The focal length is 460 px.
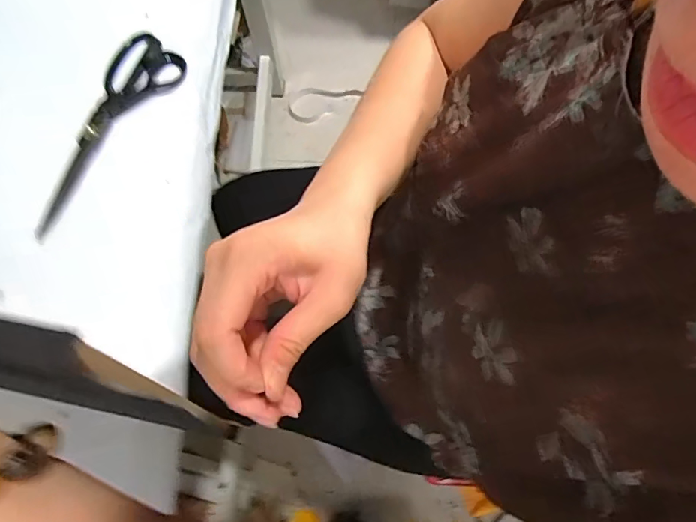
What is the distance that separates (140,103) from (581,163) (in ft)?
1.487

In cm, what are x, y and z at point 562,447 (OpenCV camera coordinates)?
(9.1, 7.9, 19.4)

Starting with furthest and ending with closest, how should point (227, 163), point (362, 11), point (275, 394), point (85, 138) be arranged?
point (362, 11) → point (227, 163) → point (85, 138) → point (275, 394)

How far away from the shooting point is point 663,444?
0.523 feet

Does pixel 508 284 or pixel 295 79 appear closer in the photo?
pixel 508 284

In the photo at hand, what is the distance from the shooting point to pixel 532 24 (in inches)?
9.23

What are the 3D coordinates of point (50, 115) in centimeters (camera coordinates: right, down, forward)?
(-38.4, -18.8, 59.1)

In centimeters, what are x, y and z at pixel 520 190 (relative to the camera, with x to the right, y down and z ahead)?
(8.4, -3.5, 22.4)

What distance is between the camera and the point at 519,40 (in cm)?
24.0

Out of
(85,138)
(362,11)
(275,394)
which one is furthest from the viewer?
(362,11)

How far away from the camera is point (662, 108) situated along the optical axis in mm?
83

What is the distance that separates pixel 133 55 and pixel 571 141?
489mm

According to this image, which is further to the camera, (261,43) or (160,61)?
(261,43)

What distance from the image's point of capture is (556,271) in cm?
21.0

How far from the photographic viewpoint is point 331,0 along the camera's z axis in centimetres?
144.6

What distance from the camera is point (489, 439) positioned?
0.773 feet

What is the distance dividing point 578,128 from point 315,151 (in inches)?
45.93

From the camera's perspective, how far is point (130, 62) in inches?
19.73

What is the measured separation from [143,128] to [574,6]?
0.421 metres

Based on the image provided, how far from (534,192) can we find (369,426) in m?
0.399

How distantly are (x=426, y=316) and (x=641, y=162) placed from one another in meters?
0.164

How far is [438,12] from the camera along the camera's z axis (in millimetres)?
380

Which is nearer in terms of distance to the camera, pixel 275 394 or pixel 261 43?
pixel 275 394
